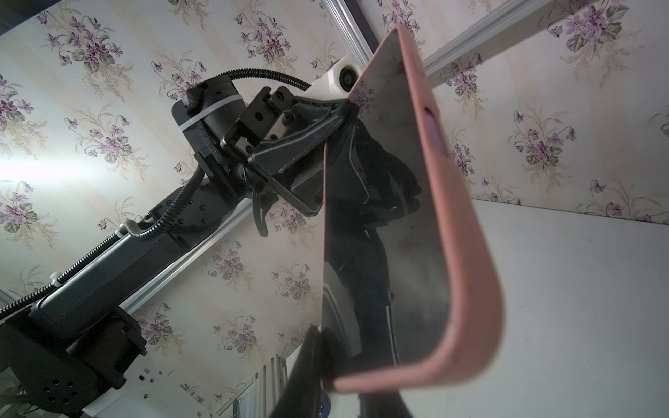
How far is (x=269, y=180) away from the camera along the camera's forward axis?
8.83 inches

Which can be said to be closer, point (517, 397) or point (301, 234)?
point (517, 397)

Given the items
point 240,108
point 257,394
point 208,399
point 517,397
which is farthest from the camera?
point 208,399

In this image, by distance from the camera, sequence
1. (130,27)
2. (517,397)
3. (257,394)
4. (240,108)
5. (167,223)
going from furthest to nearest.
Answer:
(257,394), (130,27), (517,397), (167,223), (240,108)

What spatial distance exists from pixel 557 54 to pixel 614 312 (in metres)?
0.38

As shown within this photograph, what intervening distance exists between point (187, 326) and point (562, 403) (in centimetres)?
78.9

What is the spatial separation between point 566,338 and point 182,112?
1.806 ft

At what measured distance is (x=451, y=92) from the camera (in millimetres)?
612

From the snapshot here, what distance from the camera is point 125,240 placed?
0.27 meters

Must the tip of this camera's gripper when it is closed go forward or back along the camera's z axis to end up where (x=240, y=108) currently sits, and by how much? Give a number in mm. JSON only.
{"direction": "forward", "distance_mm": 140}

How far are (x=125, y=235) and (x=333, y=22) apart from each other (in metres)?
0.70

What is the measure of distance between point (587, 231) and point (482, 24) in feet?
1.26

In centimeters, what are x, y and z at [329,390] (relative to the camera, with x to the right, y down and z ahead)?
(-0.2, 5.3, 7.3)

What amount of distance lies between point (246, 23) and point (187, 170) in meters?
0.39

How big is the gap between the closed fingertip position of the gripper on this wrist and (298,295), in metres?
0.69

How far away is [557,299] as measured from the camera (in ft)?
1.21

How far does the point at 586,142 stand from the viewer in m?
0.42

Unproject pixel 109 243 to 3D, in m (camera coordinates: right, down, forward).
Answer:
(-0.270, 0.039, 0.279)

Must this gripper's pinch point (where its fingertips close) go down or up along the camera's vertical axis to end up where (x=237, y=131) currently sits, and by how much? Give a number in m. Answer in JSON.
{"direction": "up", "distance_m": 0.116}

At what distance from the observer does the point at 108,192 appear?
1.838 ft

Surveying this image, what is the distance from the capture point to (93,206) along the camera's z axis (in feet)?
1.82

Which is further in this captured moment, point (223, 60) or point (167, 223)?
point (223, 60)

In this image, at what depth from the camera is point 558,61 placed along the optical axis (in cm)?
40.0

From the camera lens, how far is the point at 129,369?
33.0 centimetres

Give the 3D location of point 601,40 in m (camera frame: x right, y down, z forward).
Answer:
(0.391, -0.230, 0.345)

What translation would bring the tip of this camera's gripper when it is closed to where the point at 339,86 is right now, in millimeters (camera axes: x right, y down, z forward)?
(3, -168, 148)

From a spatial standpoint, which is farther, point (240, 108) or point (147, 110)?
point (147, 110)
